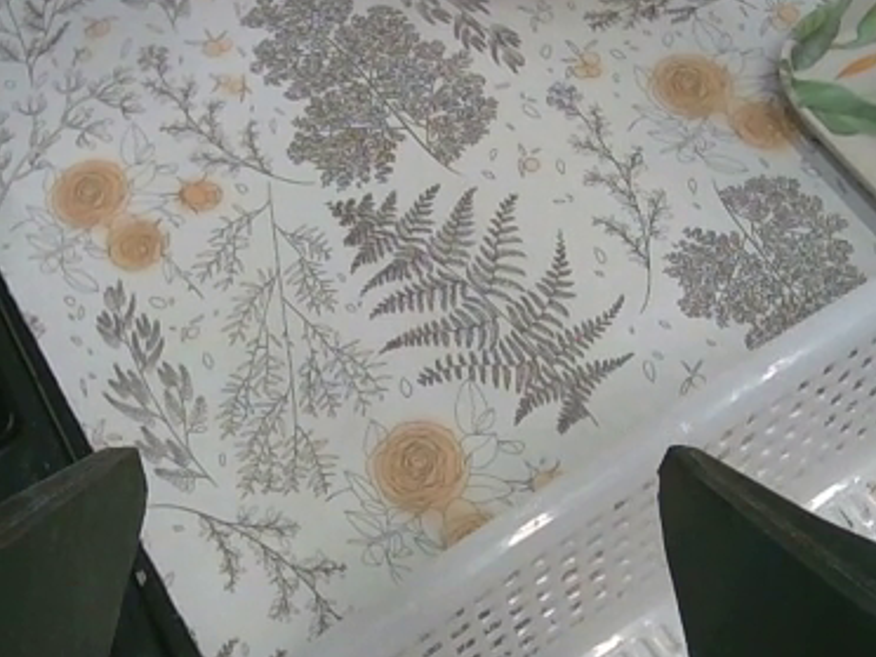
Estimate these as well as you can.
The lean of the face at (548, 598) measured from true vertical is 15°.
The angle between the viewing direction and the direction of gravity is 25°.
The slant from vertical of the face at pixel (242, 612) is 90°.
